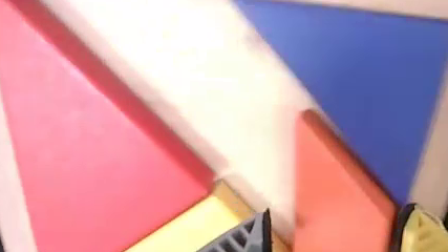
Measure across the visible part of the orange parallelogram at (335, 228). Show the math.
Real span ≈ 2.6 cm
Edges: (295, 227), (394, 230)
Span in pixels = √((394 - 295)² + (230 - 227)²) = 99 px
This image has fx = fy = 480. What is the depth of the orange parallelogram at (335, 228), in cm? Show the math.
Depth = focal length × real span / span in pixels = 480 × 2.6 / 99 = 12.6 cm
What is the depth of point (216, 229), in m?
0.13
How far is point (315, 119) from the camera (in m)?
0.11
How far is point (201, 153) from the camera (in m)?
0.12
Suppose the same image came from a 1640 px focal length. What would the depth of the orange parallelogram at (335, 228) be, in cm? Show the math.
Depth = focal length × real span / span in pixels = 1640 × 2.6 / 99 = 43.1 cm
